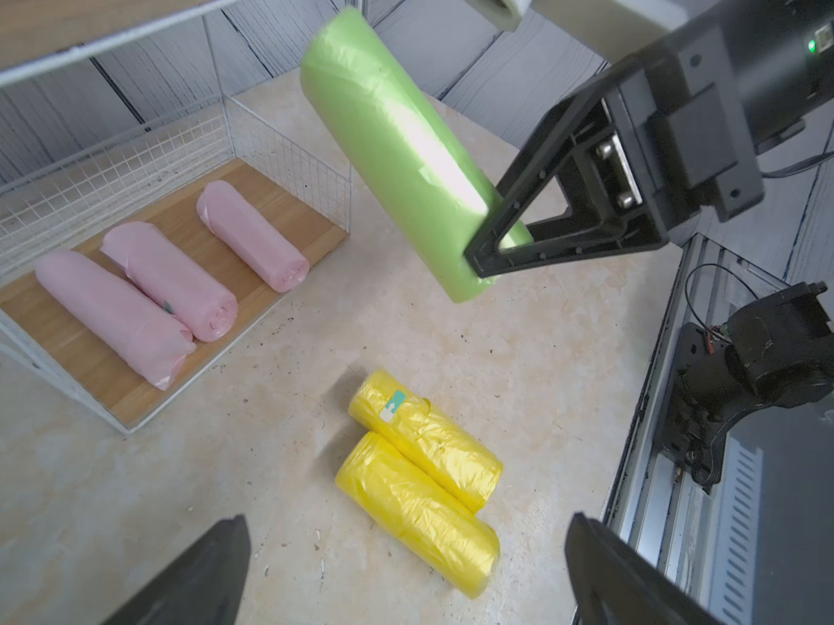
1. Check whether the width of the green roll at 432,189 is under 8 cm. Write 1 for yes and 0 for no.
1
